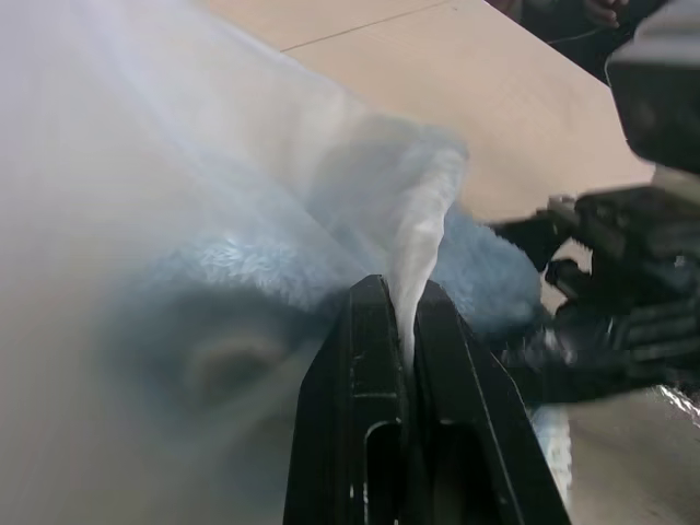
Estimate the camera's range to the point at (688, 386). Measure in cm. 10.8
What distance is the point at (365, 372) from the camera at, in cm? 6.2
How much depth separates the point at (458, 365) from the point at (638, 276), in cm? 5.6
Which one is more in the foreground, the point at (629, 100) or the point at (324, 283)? point at (324, 283)
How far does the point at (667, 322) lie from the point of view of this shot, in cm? 11.1
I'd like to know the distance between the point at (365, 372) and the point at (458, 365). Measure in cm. 1.4
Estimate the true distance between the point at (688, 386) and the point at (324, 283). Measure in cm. 9.6
